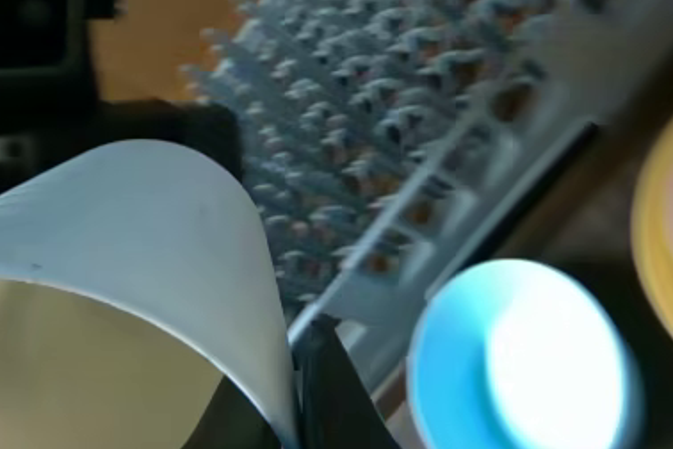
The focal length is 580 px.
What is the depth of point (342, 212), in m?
0.490
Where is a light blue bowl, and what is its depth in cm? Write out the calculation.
Location: (476, 448)
Edges: (408, 372), (636, 372)
Span in the image = 636 - 408 = 228 px
Real span ≈ 11.7 cm
Depth = focal length * real span / span in the image = 580 * 11.7 / 228 = 29.8 cm
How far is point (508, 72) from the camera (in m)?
0.300
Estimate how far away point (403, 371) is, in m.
0.387
